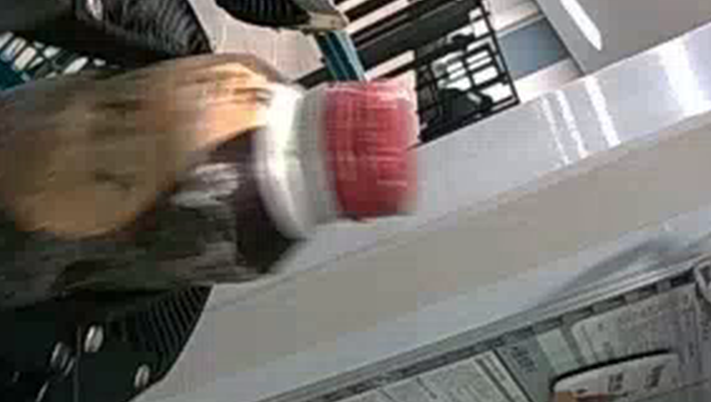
Input: how far is pixel [486, 169] from pixel [707, 358] in real life
[A] 4.5 in
[B] 7.9 in
Output: [B] 7.9 in
Input: If I'm looking through this camera, how far away is pixel [614, 365]?
[A] 5.4 in
[B] 11.0 in
[C] 7.7 in
Output: [B] 11.0 in
Input: From this vantage point, how far off is pixel [707, 358]?
[A] 39.5 in
[B] 17.2 in
[C] 11.4 in
[D] 26.1 in
Output: [C] 11.4 in
Input: Can you tell if pixel [697, 265] is more than 4.8 in away from the camera?
[A] No
[B] Yes
Output: [B] Yes
Input: I need the depth offset of pixel [418, 385] relative to pixel [486, 169], please.
[A] 0.5 in
[B] 3.5 in
[C] 1.8 in
[D] 1.0 in
Output: [B] 3.5 in
Input: Pixel [697, 265] to pixel [579, 340], how far?
[A] 4.4 in
[B] 2.8 in
[C] 6.9 in
Output: [B] 2.8 in
